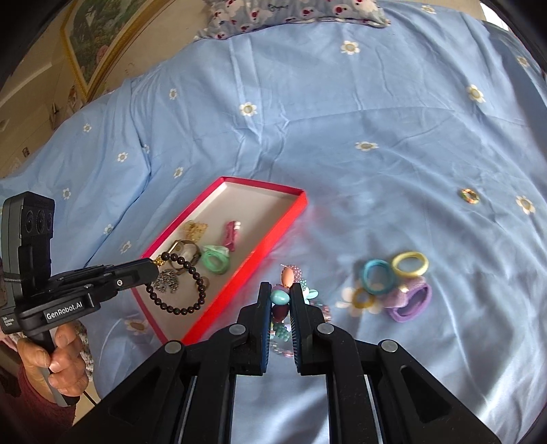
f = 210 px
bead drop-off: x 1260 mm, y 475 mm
Give the depth of the bed at pixel x=342, y=154 relative to the camera. Answer: 36.9 cm
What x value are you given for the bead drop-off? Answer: 1260 mm
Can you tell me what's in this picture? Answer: A hand-held gripper with dark beads hanging from it is over a bed with a blue flowered sheet, where an open box holds small accessories and more beads and colourful bands lie beside it.
What's the camera's distance to the spot at x=322, y=344? Answer: 7.2 cm
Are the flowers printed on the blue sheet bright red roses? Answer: No, they're white daisy-like flowers.
I'm checking: the lilac fabric scrunchie at pixel x=412, y=297 further than 24 cm from the camera? True or false? Answer: false
Does the camera see the spot at x=243, y=356 at a greater distance than the spot at x=136, y=79? True or false? Answer: false
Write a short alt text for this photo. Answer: A handheld gripper holds a string of dark beads above an open box on a blue flowered sheet.
